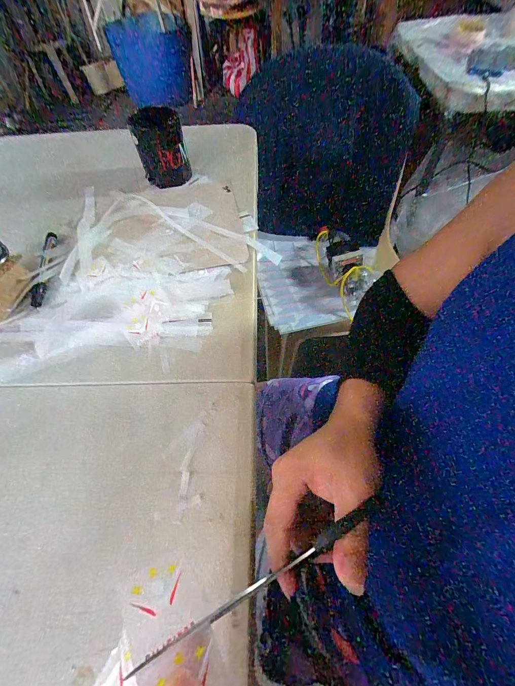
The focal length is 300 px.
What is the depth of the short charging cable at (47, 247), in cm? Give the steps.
Opposite edges: (54, 233), (34, 308)
Physical span ≈ 11.0 cm
Apparent span = √((54 − 34)² + (308 − 233)²) = 78 px
Depth = focal length × physical span / apparent span = 300 × 11.0 / 78 = 42.3 cm
